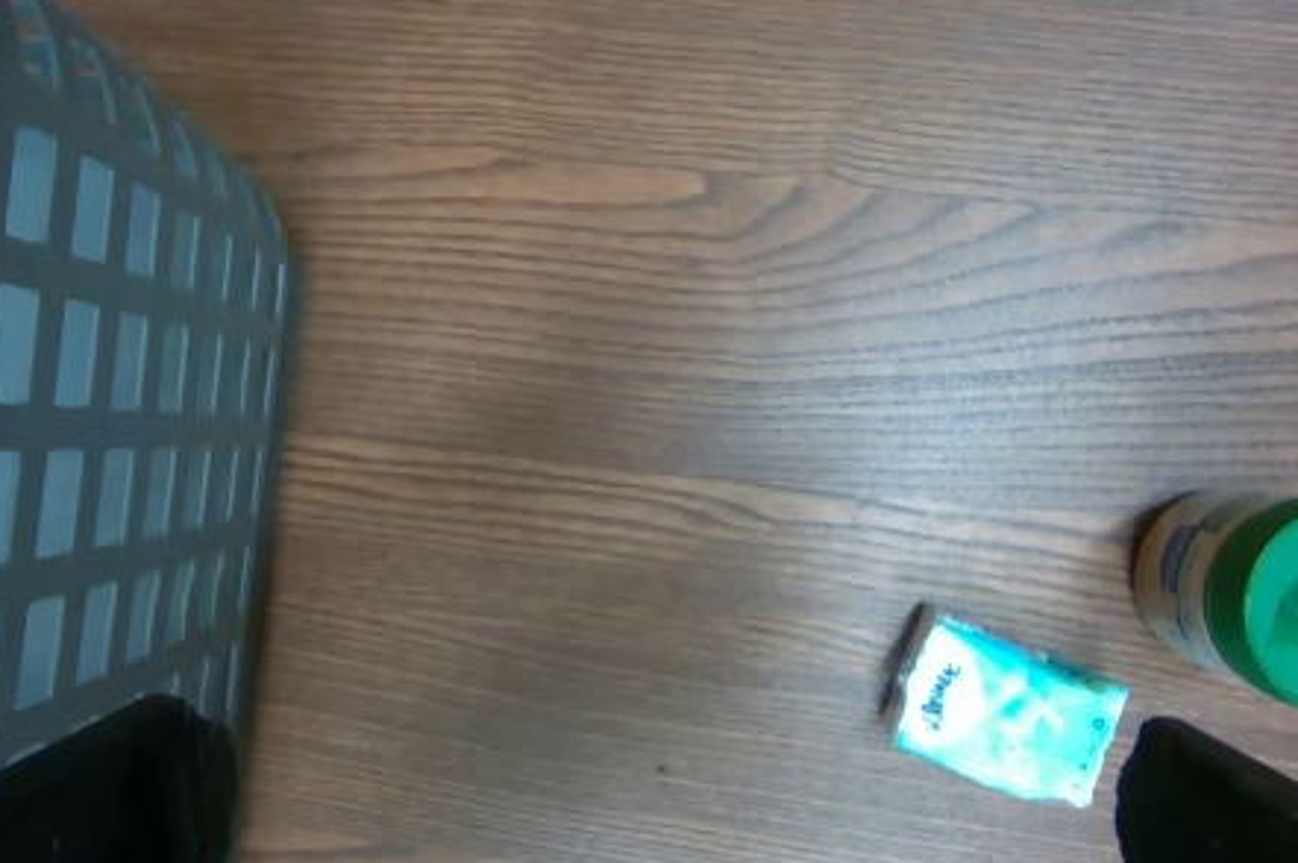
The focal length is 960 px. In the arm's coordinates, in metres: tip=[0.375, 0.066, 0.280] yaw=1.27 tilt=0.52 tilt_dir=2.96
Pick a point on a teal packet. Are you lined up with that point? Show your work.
Teal packet: at (1005, 714)
Spot straight below the gripper: (713, 546)
Gap right in the image ≈ 0.106 m
Gap up in the image ≈ -0.056 m
Image right, in the arm's axes = (cos(yaw), sin(yaw)) = (cos(1.27), sin(1.27)) = (0.296, 0.955)
Image up, in the arm's axes = (-sin(yaw), cos(yaw)) = (-0.955, 0.296)
Move = gap right × image right + gap up × image up = 0.106 × (0.296, 0.955) + (-0.056) × (-0.955, 0.296) = (0.085, 0.085) m
Goal = tip + move = (0.375, 0.066) + (0.085, 0.085) = (0.460, 0.151) m
Distance to move = √(0.085² + 0.085²) = 0.120 m
Lined up (within 0.02 m)? 0.120 ≥ 0.02, so no
